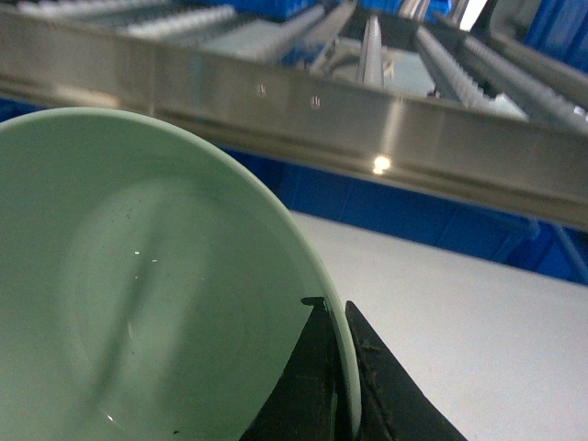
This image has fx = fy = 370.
Which is closer to where the photo was taken from, the point at [124, 89] or the pale green bowl at [139, 277]? Reply in plain English.
=> That's the pale green bowl at [139, 277].
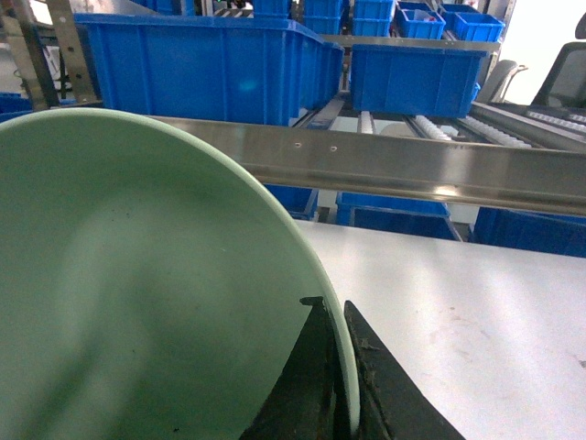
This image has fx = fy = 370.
Which is closer to where the photo was taken from, the small round pale mint-green bowl at [138, 293] or the point at [486, 340]? Reply in plain English.
=> That's the small round pale mint-green bowl at [138, 293].
